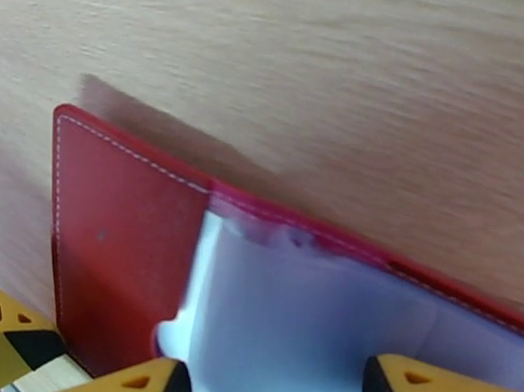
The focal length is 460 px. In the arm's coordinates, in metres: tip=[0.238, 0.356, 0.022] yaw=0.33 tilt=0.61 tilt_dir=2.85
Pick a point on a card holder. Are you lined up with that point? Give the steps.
Card holder: at (116, 235)
Going straight down, the gripper lands at: (301, 358)
Error right in the picture: about -0.058 m
Error up in the picture: about 0.021 m
Picture right, in the arm's axes = (cos(yaw), sin(yaw)) = (cos(0.33), sin(0.33)) = (0.946, 0.324)
Picture up, in the arm's axes = (-sin(yaw), cos(yaw)) = (-0.324, 0.946)
Move = error right * picture right + error up * picture up = -0.058 * (0.946, 0.324) + 0.021 * (-0.324, 0.946) = (-0.062, 0.001) m
New position = tip + move = (0.238, 0.356) + (-0.062, 0.001) = (0.176, 0.357) m
Length of the move = sqrt((-0.062)^2 + 0.001^2) = 0.062 m
Lined up (within 0.02 m)? 0.062 >= 0.02, so no
